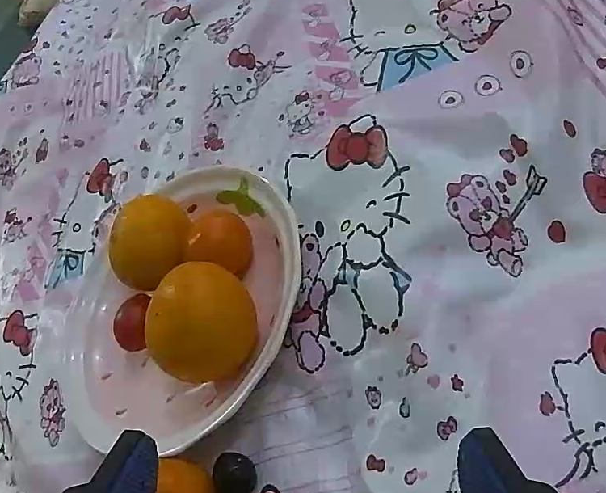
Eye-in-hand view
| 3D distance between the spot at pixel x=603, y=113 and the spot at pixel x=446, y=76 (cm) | 9.4 |
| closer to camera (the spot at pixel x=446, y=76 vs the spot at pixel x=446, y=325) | spot at pixel x=446, y=325 |
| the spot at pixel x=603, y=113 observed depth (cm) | 20.7 |
